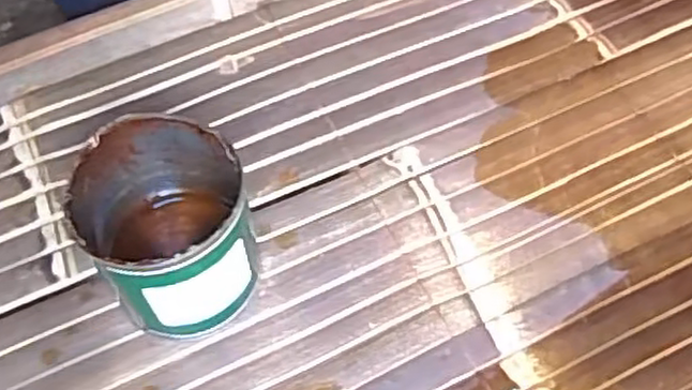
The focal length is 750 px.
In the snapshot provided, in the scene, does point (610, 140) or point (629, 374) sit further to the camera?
point (610, 140)

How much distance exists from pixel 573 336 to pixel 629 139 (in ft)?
0.58

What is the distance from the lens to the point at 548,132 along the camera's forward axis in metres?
0.58

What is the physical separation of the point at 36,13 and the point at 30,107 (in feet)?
2.03

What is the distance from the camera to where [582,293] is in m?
0.51

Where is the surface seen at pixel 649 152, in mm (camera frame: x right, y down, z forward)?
(234, -33, 582)

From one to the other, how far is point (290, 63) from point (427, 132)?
0.13 metres

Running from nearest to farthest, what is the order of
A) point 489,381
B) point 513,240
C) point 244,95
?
point 489,381
point 513,240
point 244,95

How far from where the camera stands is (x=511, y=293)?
1.683 ft

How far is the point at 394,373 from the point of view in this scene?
0.48 m

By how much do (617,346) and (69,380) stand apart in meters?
0.35

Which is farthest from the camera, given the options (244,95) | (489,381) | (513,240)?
(244,95)

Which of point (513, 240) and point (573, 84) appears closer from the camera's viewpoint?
point (513, 240)

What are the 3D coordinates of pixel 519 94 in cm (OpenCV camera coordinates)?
(13.9, -8.0, 60.3)

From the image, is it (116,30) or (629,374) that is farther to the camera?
(116,30)

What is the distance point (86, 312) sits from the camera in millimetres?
505

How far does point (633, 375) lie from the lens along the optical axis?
1.587ft

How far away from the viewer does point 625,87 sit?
24.04 inches

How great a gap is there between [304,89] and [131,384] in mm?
257

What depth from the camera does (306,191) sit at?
0.56m

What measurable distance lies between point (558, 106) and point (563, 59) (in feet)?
0.16

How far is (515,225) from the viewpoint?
54.2cm

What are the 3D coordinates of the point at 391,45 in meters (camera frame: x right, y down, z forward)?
(0.038, -0.125, 0.629)
